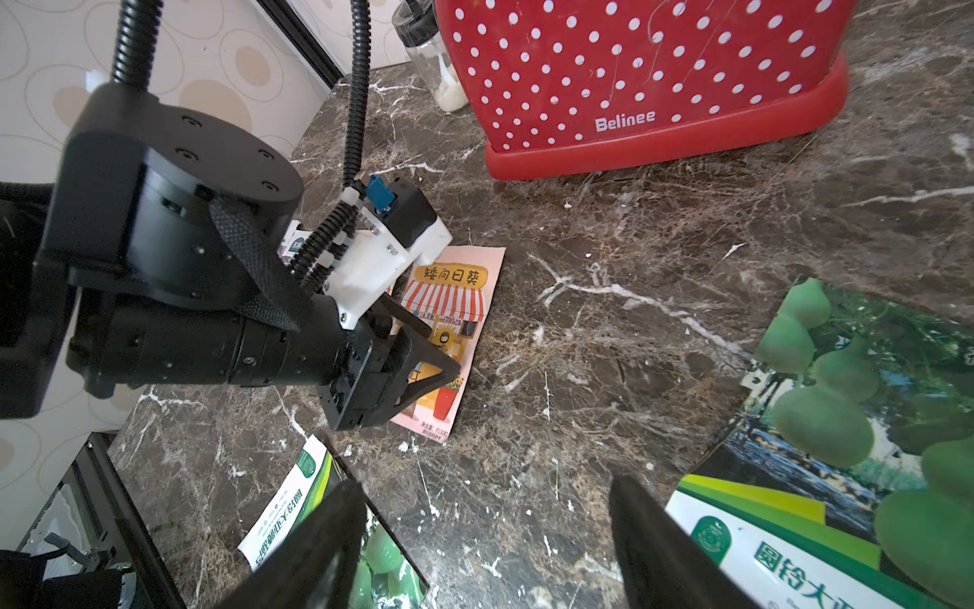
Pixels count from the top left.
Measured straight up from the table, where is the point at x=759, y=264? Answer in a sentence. Relative to the table, the height of the point at x=759, y=264 is 0.000 m.
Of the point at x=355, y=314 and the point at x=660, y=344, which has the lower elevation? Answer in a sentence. The one that's lower is the point at x=660, y=344.
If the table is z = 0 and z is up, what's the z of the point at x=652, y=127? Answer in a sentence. The point at x=652, y=127 is 0.042 m above the table.
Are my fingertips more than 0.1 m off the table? Yes.
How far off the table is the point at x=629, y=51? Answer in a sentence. Measured up from the table, the point at x=629, y=51 is at 0.102 m.
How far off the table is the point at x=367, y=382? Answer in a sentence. Measured up from the table, the point at x=367, y=382 is at 0.101 m.
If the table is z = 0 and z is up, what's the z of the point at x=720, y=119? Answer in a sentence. Measured up from the table, the point at x=720, y=119 is at 0.038 m.
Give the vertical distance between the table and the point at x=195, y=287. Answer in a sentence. Measured up from the table, the point at x=195, y=287 is at 0.196 m.
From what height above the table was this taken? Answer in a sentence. The camera is 0.258 m above the table.
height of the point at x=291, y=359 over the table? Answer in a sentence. The point at x=291, y=359 is 0.133 m above the table.
